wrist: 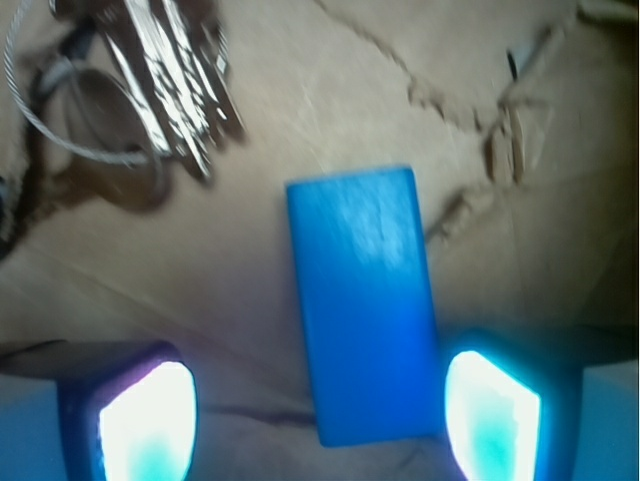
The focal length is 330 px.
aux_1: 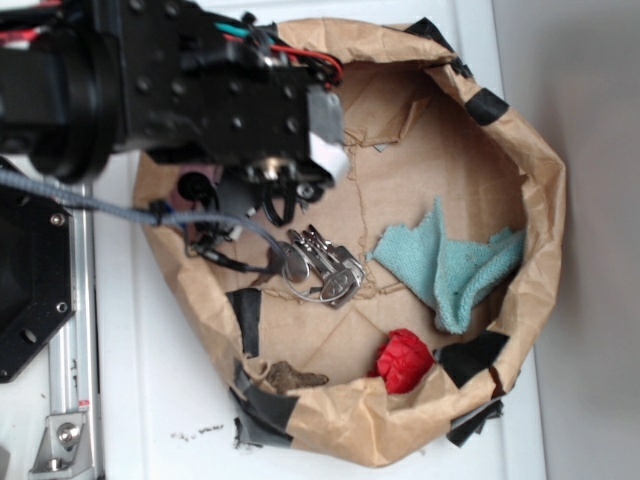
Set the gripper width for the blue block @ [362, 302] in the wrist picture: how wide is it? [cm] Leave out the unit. 3.0
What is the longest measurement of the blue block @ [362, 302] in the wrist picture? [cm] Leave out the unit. 6.0
